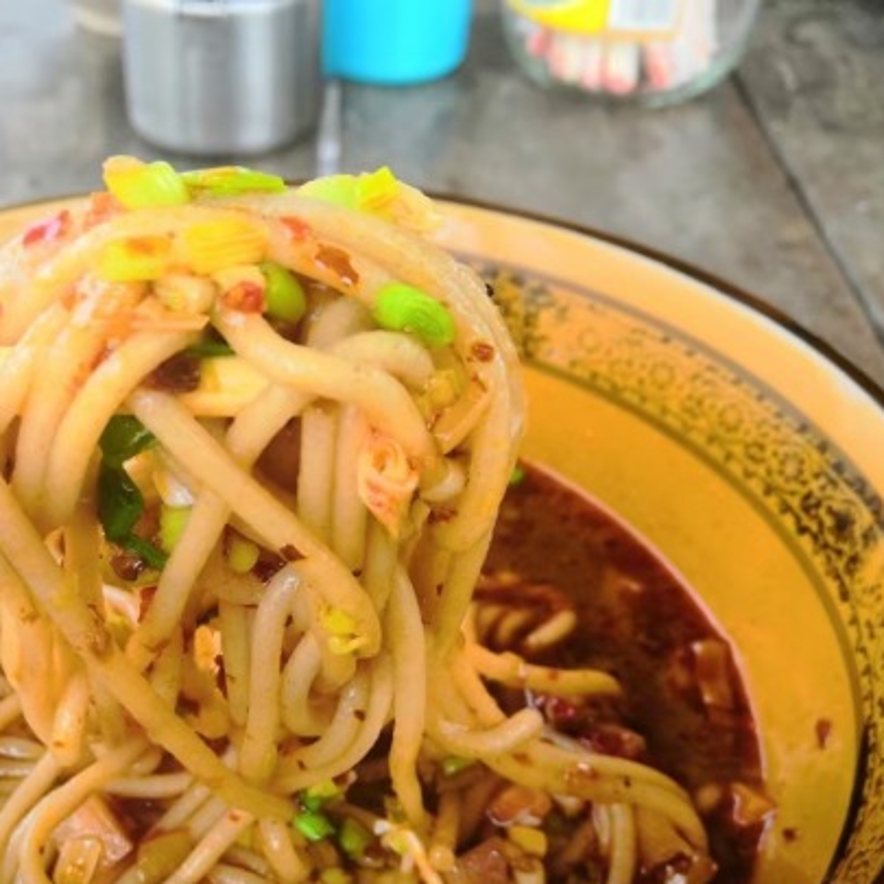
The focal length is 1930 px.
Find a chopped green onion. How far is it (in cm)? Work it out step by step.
Position in the image: (125, 487)
Endpoints: (116, 415), (132, 553)
Apparent size = √((132 - 116)² + (553 - 415)²) = 139 px
Actual size ≈ 1.7 cm
Distance from the camera = focal length × actual size / apparent size = 1930 × 1.7 / 139 = 23.6 cm
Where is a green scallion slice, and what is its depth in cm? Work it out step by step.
Position in the image: (230, 182)
Endpoints: (180, 175), (287, 184)
Apparent size = √((287 - 180)² + (184 - 175)²) = 107 px
Actual size ≈ 1.2 cm
Distance from the camera = focal length × actual size / apparent size = 1930 × 1.2 / 107 = 21.6 cm
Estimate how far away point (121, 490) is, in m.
0.23
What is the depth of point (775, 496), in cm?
28.8
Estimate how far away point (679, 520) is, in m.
0.31
